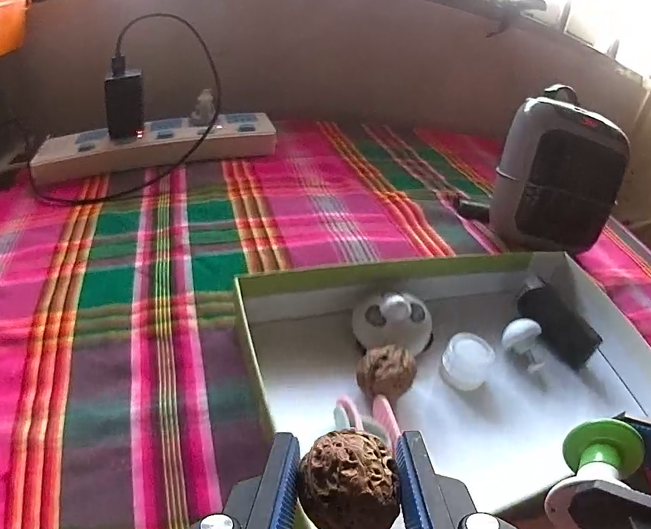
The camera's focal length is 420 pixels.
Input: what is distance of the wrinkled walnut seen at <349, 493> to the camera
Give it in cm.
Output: about 9.1 cm
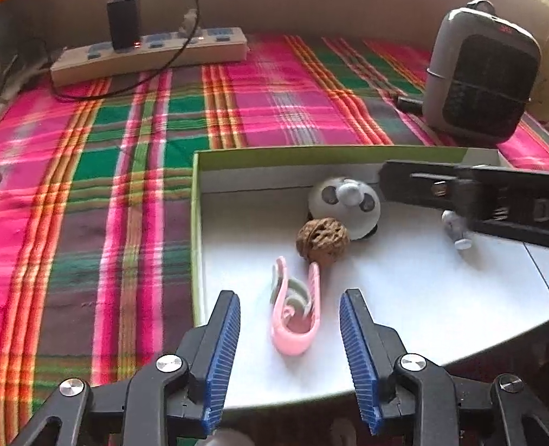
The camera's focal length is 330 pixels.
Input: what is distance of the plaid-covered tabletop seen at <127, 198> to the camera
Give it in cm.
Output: about 21.3 cm
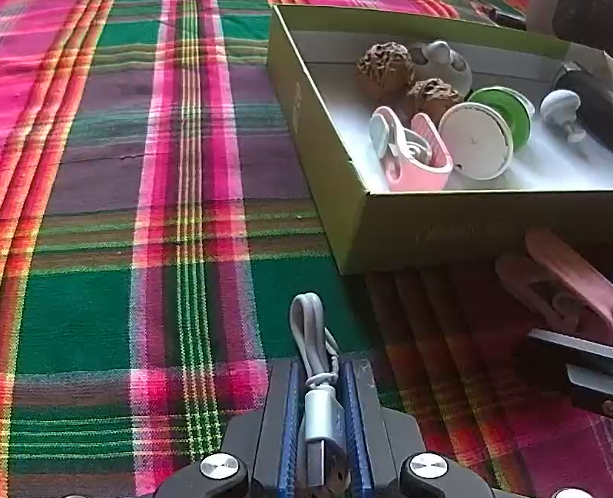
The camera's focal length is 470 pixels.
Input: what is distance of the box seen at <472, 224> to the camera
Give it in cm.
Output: about 14.3 cm
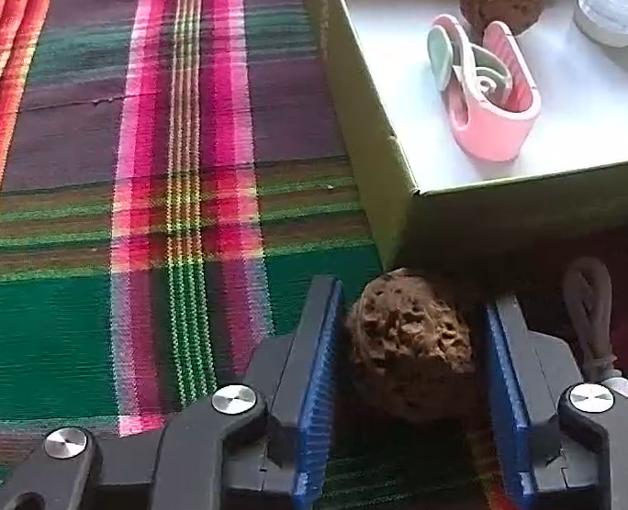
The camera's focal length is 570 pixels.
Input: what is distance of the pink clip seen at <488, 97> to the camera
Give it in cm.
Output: about 14.8 cm
